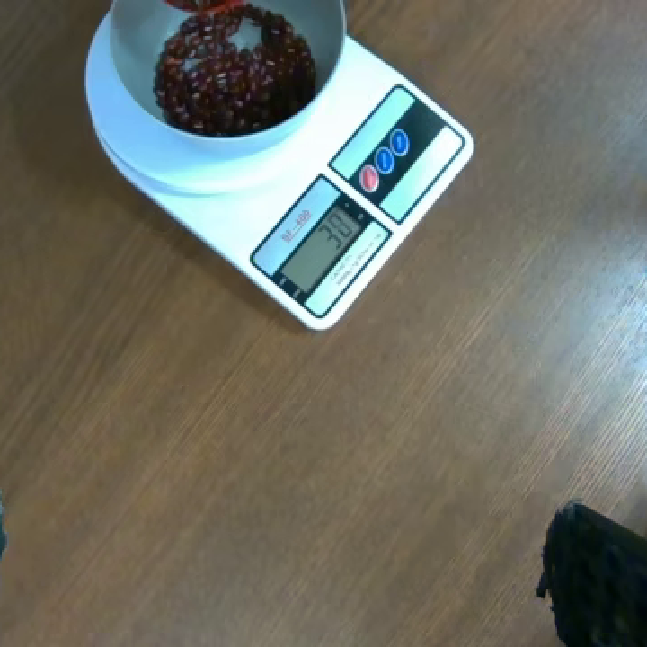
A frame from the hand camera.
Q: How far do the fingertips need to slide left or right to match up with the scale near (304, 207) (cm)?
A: 1.3 right
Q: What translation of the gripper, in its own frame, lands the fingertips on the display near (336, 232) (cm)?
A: 3.2 right, then 3.0 down, then 26.1 forward
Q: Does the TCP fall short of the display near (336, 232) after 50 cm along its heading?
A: No
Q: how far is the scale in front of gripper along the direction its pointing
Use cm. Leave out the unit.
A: 26.7
